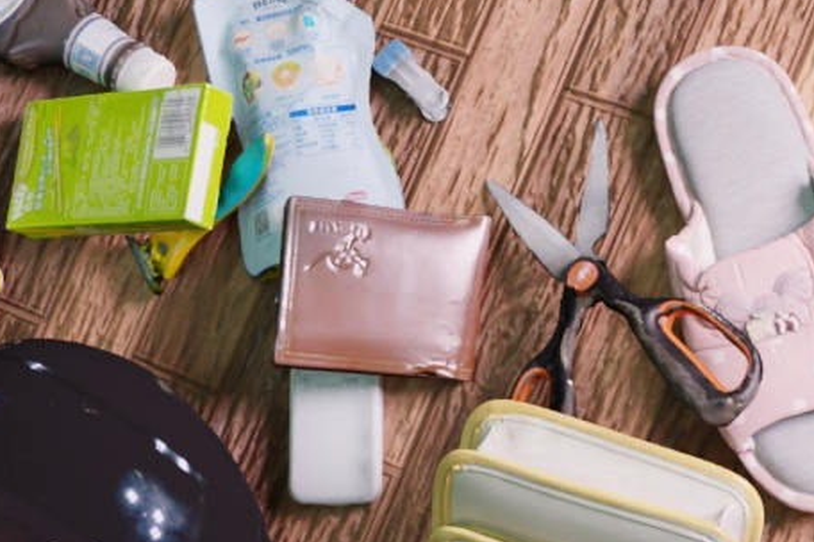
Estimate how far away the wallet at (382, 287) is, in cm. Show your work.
Endpoints: (279, 280), (485, 301)
True span ≈ 11.9 cm
Apparent span = sqrt((485 - 279)^2 + (301 - 280)^2) = 207 px
Focal length ≈ 1640 px
Depth = focal length * true span / apparent span = 1640 * 11.9 / 207 = 94.3 cm
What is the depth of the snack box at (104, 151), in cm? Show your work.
Endpoints: (14, 165), (226, 156)
True span ≈ 12.9 cm
Apparent span = sqrt((226 - 14)^2 + (165 - 156)^2) = 212 px
Depth = focal length * true span / apparent span = 1640 * 12.9 / 212 = 99.8 cm
